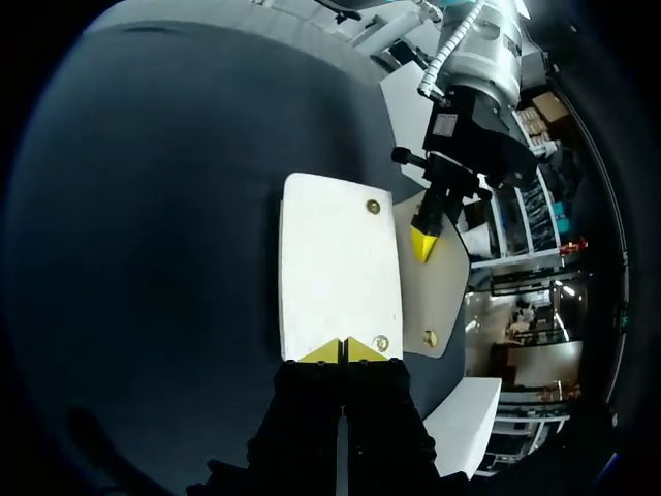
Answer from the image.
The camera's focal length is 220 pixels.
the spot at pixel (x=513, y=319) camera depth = 269 centimetres
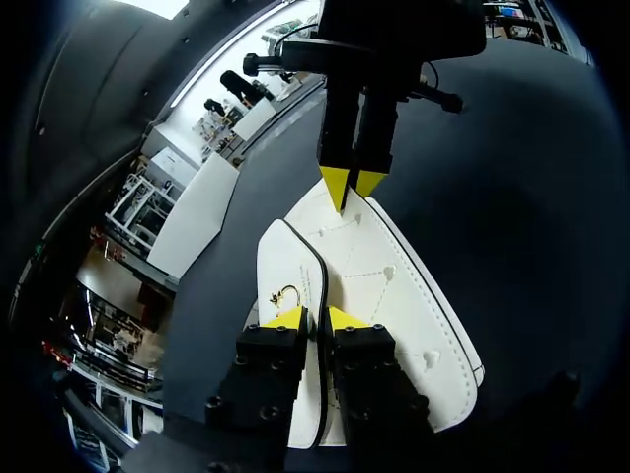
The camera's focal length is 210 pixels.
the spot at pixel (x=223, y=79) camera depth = 340 centimetres
